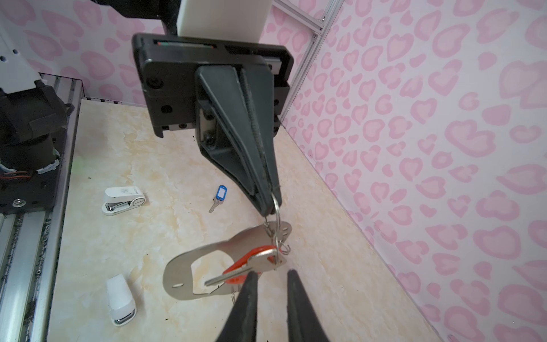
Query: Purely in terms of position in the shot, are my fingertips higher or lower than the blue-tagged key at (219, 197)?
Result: Lower
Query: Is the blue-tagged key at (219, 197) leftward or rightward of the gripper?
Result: Left
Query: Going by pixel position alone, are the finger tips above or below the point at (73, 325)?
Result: Above
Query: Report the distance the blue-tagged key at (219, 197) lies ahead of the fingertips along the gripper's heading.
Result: Approximately 341 millimetres
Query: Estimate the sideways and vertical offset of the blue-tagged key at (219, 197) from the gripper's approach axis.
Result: Left 127 millimetres / down 183 millimetres
